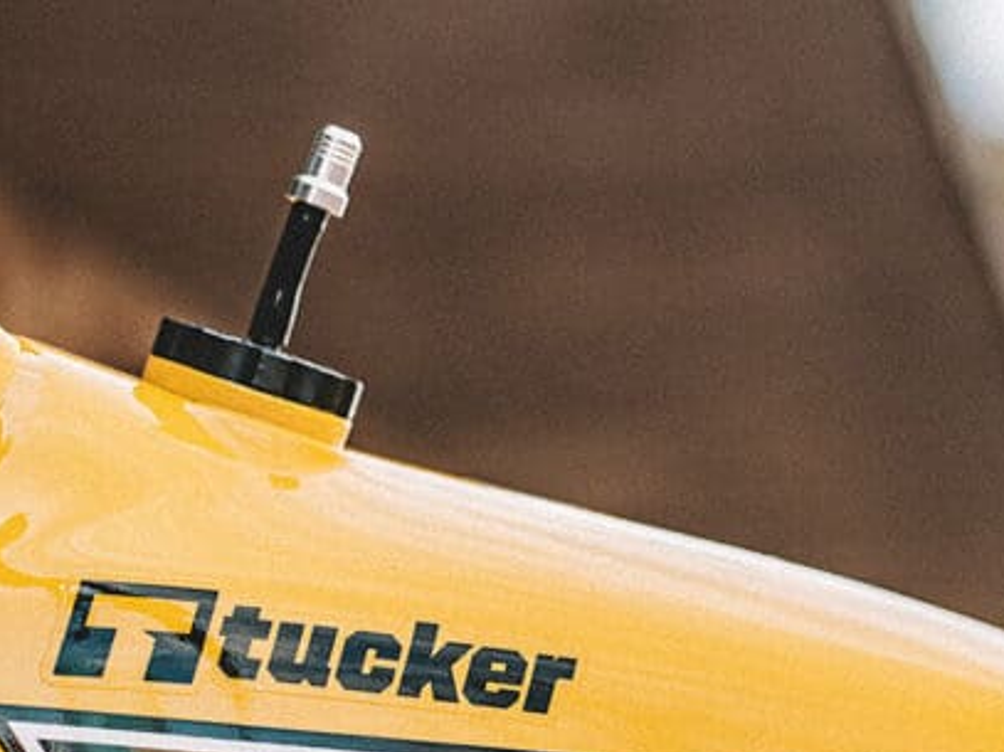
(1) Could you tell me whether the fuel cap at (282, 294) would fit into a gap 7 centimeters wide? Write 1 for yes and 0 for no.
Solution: 1
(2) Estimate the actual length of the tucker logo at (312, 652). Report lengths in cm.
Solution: 12.4
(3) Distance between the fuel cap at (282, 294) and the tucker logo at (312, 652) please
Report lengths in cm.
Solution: 11.7
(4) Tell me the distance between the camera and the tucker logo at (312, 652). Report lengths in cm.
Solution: 84.9
